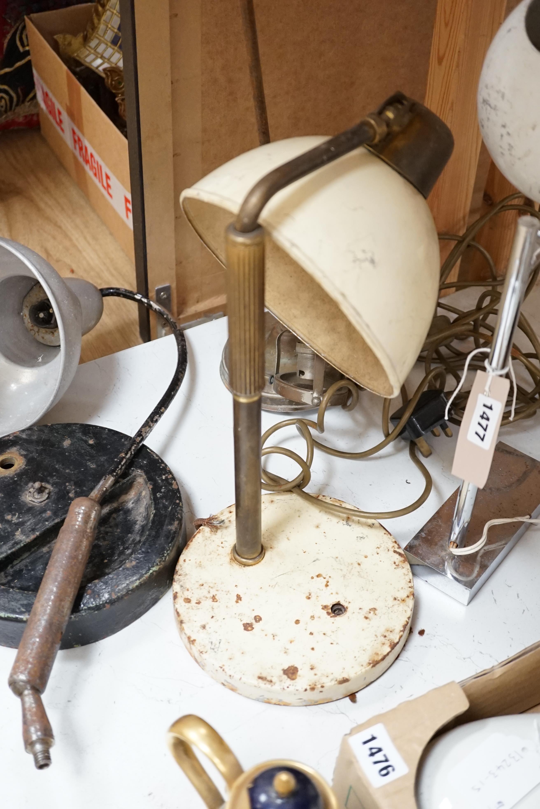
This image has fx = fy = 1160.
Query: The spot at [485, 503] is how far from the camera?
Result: 87.8 cm.
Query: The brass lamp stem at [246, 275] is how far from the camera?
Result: 63.7 cm.
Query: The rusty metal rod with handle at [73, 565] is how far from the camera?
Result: 76.6 cm.
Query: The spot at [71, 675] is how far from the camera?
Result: 78.6 cm.
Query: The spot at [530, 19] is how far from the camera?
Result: 67.4 cm.
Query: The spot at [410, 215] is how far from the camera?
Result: 65.3 cm.
